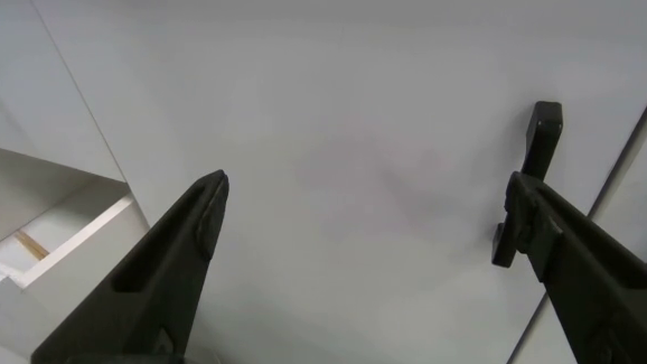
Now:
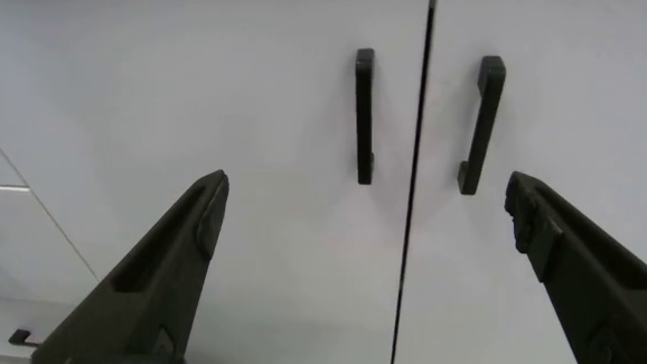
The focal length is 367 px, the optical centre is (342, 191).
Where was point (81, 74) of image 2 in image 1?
[194, 89]
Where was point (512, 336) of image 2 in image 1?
out of view
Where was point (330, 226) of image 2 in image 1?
[434, 292]
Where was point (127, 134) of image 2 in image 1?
[229, 156]
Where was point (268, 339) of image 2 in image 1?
out of view
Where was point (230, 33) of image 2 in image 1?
[371, 67]
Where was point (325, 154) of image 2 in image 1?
[452, 217]
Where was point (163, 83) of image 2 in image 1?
[280, 111]
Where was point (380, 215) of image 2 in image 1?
[500, 295]
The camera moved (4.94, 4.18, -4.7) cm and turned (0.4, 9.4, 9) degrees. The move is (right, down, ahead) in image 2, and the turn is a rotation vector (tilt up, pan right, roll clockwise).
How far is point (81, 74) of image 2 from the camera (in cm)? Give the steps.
Match in image 1: (194, 89)
Lens distortion: small
Corrected for the turn = (194, 89) rotated by (-0.4, -9.4, -9) degrees = (103, 114)
Parallax in y = 114 − 74 = 40 px
Pixels from centre = 114 − 191 = -77 px
Depth = (focal length × move down − pixels from centre × move ahead) / parallax = (367 × 4.18 − (-77) × (-4.7)) / 40 = (1534.06 − 361.9) / 40 = 1172.16 / 40 = 29.3 cm
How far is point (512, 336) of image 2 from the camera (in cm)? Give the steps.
Match in image 1: out of view, so can't triangulate
Depth by eye ≈ 41.8 cm
